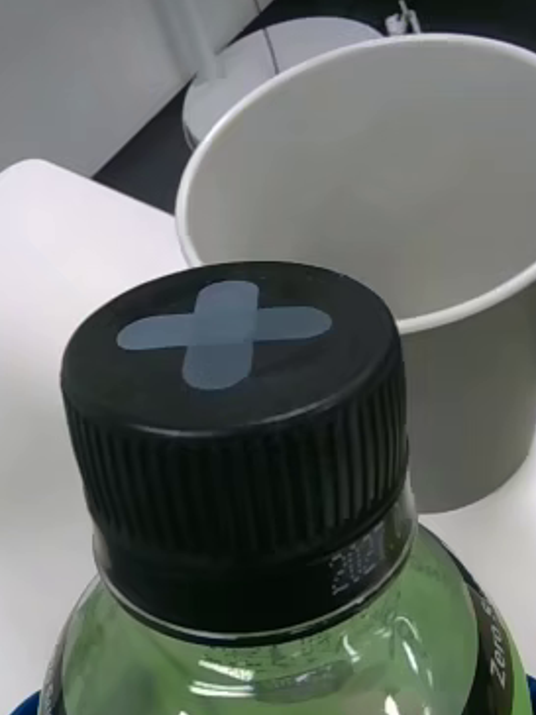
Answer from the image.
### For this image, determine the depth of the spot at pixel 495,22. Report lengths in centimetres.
Somewhere near 207.3 centimetres.

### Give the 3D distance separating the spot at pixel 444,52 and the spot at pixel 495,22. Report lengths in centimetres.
Around 185.4 centimetres.

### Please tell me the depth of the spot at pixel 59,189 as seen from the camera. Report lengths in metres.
It's about 0.838 metres away.

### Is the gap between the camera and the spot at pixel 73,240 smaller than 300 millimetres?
no

